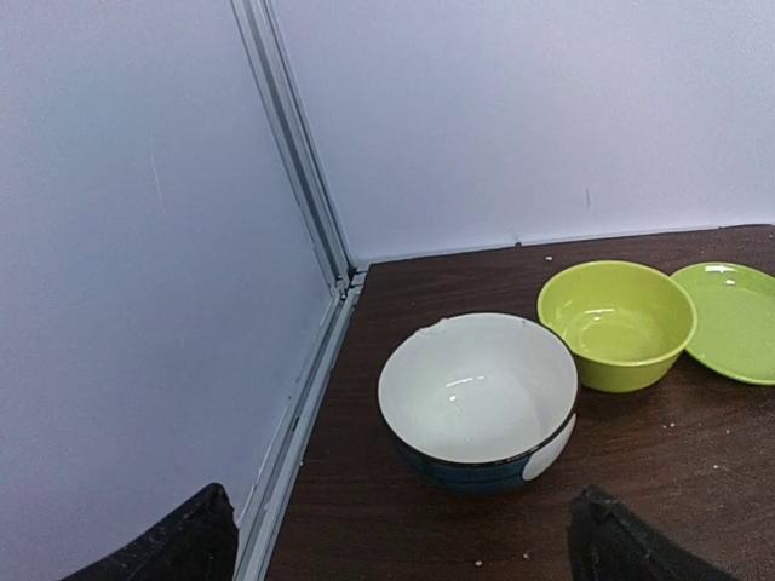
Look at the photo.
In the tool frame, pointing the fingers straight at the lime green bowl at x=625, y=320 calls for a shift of 17.6 cm to the right and 4.4 cm down.
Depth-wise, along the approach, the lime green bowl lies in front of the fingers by 19.4 cm.
